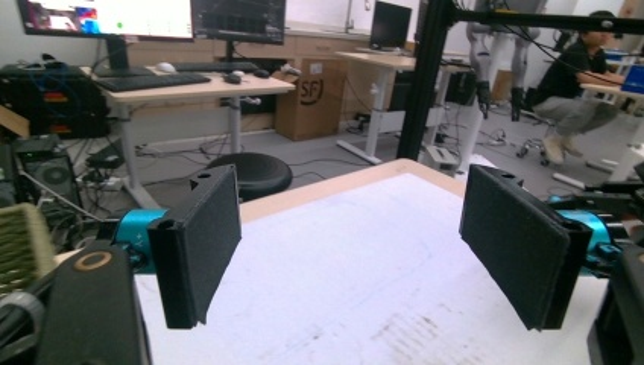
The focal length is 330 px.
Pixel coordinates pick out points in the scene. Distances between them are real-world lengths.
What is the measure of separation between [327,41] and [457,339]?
9.686ft

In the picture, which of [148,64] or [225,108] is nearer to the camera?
[225,108]

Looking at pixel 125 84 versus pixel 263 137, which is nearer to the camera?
pixel 125 84

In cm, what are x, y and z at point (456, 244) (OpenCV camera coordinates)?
(20.0, 9.2, 49.1)

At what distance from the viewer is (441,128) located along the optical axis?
323.6 centimetres

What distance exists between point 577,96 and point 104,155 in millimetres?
3463

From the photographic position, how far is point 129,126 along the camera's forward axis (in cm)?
153.8

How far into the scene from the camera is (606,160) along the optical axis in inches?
113.23

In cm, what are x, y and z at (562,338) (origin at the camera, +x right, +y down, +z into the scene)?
(25.9, 16.8, 35.2)

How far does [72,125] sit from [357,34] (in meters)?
2.48

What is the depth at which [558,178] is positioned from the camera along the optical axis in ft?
8.15

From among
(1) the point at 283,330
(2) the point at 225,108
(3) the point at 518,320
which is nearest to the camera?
(1) the point at 283,330

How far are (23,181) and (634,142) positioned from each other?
338.5cm

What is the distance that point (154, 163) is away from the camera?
2094mm

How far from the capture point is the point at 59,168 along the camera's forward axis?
1.35m

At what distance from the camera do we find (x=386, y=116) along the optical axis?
7.792ft

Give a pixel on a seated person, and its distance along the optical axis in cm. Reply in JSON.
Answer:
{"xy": [570, 84], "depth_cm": 254.2}

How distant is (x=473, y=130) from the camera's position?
2.18 meters
